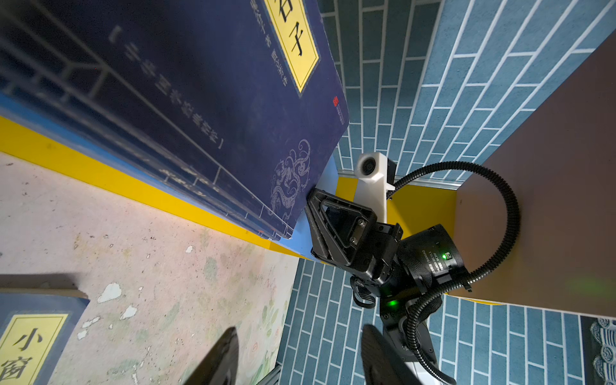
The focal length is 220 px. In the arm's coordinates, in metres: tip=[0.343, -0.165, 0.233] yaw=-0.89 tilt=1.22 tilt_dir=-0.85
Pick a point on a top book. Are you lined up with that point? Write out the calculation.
Top book: at (202, 89)
Spot straight below the gripper: (17, 242)
Error right in the image ≈ 0.024 m
Error up in the image ≈ 0.091 m
Image right, in the arm's axes = (cos(yaw), sin(yaw)) = (cos(-0.89), sin(-0.89)) = (0.629, -0.777)
Image up, in the arm's axes = (-sin(yaw), cos(yaw)) = (0.777, 0.629)
Move = error right · image right + error up · image up = 0.024 · (0.629, -0.777) + 0.091 · (0.777, 0.629) = (0.086, 0.039) m
Goal = tip + move = (0.343, -0.165) + (0.086, 0.039) = (0.429, -0.126) m
Distance to move = √(0.086² + 0.039²) = 0.094 m
Lined up (within 0.02 m)? 0.094 ≥ 0.02, so no
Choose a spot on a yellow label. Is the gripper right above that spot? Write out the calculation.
Yellow label: at (287, 12)
Spot straight below the gripper: (17, 242)
Error right in the image ≈ 0.080 m
Error up in the image ≈ 0.129 m
Image right, in the arm's axes = (cos(yaw), sin(yaw)) = (cos(-0.89), sin(-0.89)) = (0.629, -0.777)
Image up, in the arm's axes = (-sin(yaw), cos(yaw)) = (0.777, 0.629)
Move = error right · image right + error up · image up = 0.080 · (0.629, -0.777) + 0.129 · (0.777, 0.629) = (0.151, 0.019) m
Goal = tip + move = (0.343, -0.165) + (0.151, 0.019) = (0.494, -0.146) m
Distance to move = √(0.151² + 0.019²) = 0.152 m
Lined up (within 0.02 m)? 0.152 ≥ 0.02, so no
